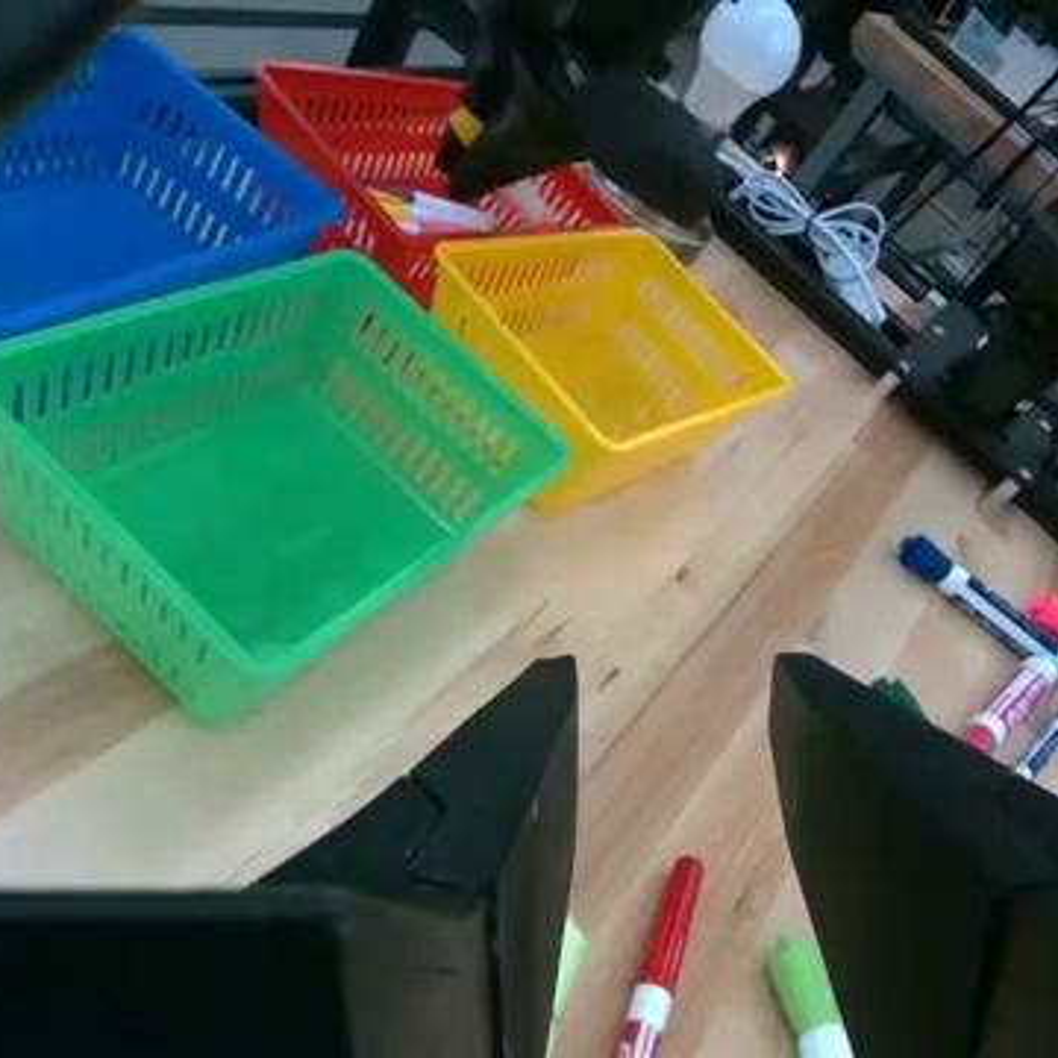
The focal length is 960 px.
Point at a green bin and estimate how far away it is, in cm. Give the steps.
Pixel: (254, 486)
Opposite edges: (52, 572), (412, 301)
Size in the image = √((412 − 52)² + (572 − 301)²) = 451 px
Physical size ≈ 14.9 cm
Distance from the camera = focal length × physical size ÷ size in the image = 960 × 14.9 ÷ 451 = 31.7 cm
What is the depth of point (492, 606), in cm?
35.0
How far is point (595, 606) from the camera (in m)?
0.378
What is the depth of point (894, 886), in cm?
7.5
